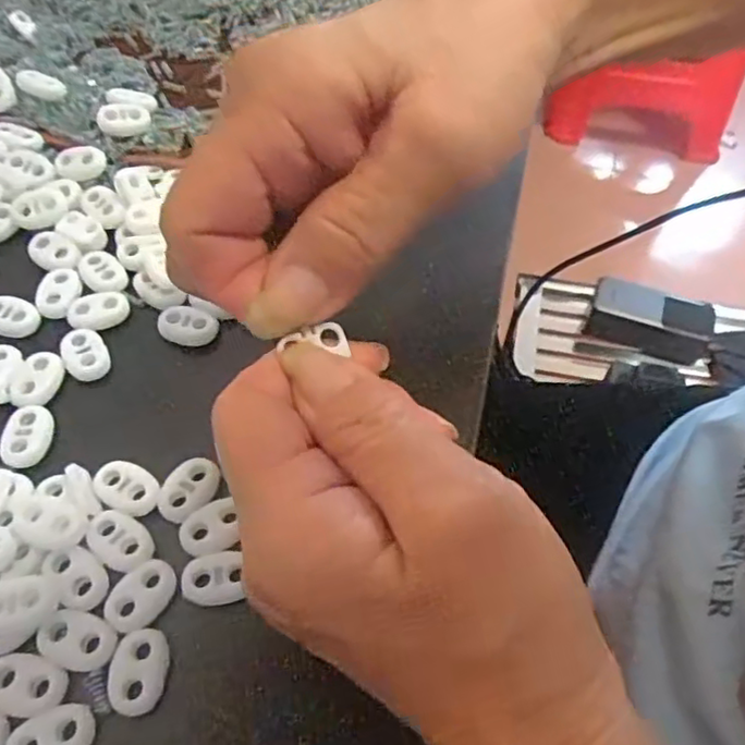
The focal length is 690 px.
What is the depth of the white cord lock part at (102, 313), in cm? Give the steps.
Endpoints: (66, 316), (130, 307)
Actual size: about 2.5 cm
Apparent size = sqrt((130 - 66)^2 + (316 - 307)^2) = 65 px
Distance from the camera = focal length * actual size / apparent size = 690 * 2.5 / 65 = 26.5 cm
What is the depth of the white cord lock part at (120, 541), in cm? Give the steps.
Endpoints: (95, 516), (143, 563)
Actual size: about 2.1 cm
Apparent size = sqrt((143 - 95)^2 + (563 - 516)^2) = 67 px
Distance from the camera = focal length * actual size / apparent size = 690 * 2.1 / 67 = 21.6 cm
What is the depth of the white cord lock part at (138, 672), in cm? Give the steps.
Endpoints: (149, 628), (128, 717)
Actual size: about 2.6 cm
Apparent size = sqrt((149 - 128)^2 + (717 - 628)^2) = 91 px
Distance from the camera = focal length * actual size / apparent size = 690 * 2.6 / 91 = 19.7 cm
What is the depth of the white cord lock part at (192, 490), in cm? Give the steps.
Endpoints: (158, 511), (218, 466)
Actual size: about 2.4 cm
Apparent size = sqrt((218 - 158)^2 + (511 - 466)^2) = 75 px
Distance from the camera = focal length * actual size / apparent size = 690 * 2.4 / 75 = 22.1 cm
